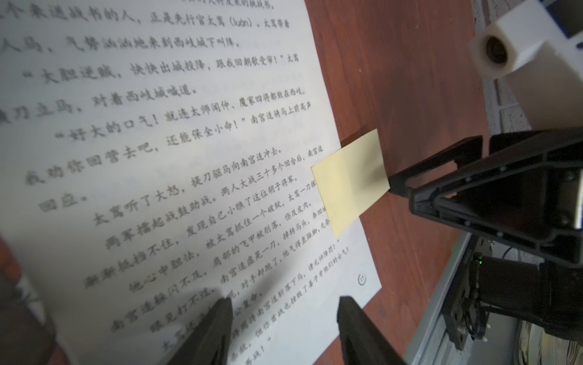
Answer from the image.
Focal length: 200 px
how much further back is the sticky note @ 349,180 compared to the printed page @ 157,151
Tell me briefly. It's 7.2cm farther away.
how much further back is the spot at 341,157 compared to the spot at 184,88
Tell me briefly. It's 6.0cm farther away.
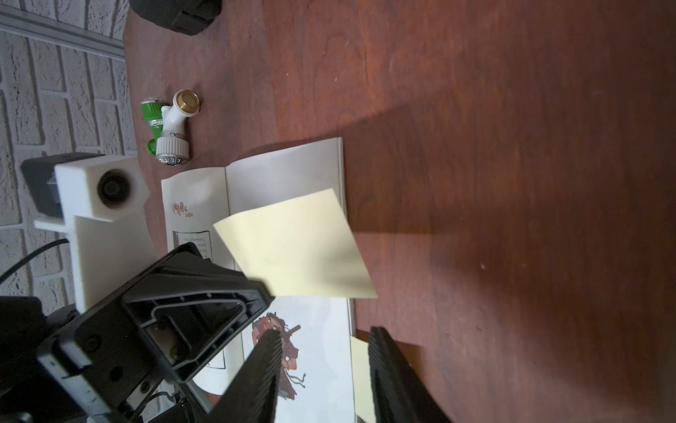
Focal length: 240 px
how much further back is the spot at 136,107 compared to the sticky note @ 296,245
Tell me briefly. It's 42.4cm farther away.
how much further back is the spot at 308,145 compared to the spot at 405,83
Tell me briefly. It's 4.9cm farther away.
